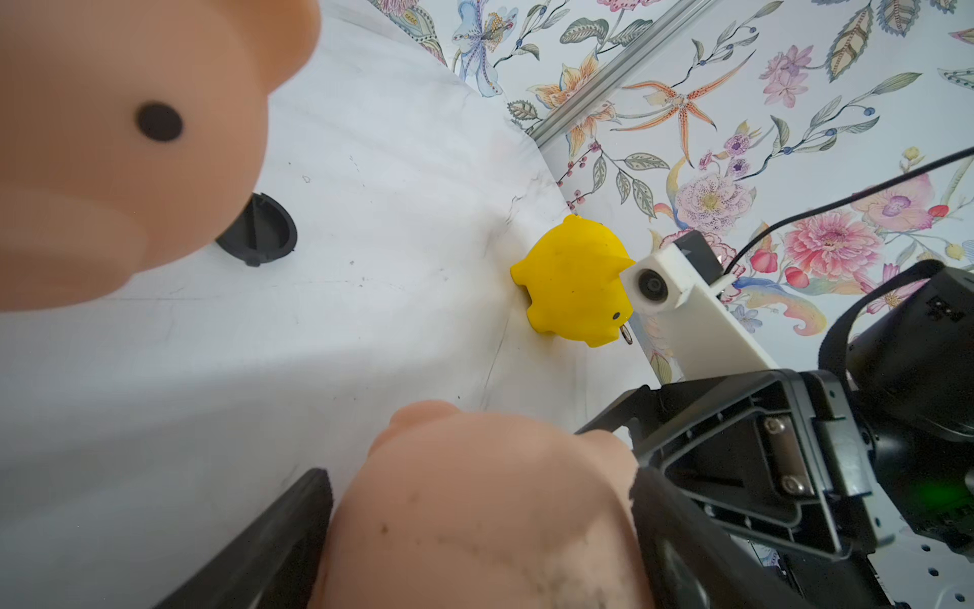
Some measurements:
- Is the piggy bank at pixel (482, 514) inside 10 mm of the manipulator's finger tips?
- No
